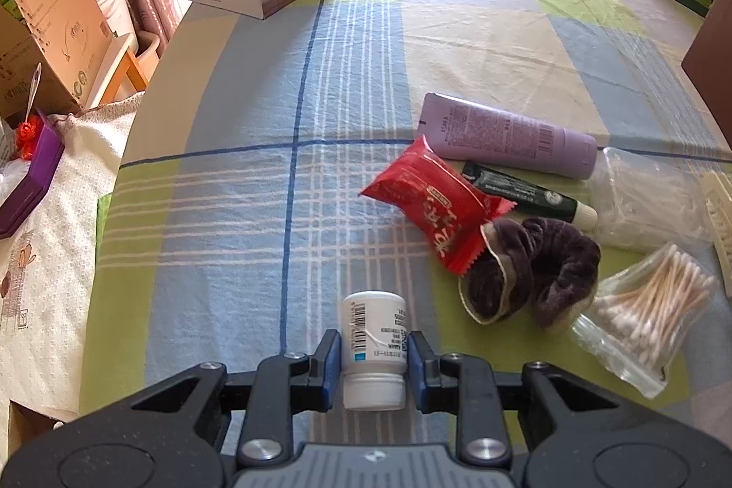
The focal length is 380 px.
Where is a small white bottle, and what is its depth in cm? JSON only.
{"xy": [374, 319], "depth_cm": 14.4}
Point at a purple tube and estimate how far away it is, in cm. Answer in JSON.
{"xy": [460, 129], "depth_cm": 21.8}
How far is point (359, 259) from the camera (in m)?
0.192
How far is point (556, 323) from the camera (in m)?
0.148
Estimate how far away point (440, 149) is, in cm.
22.0
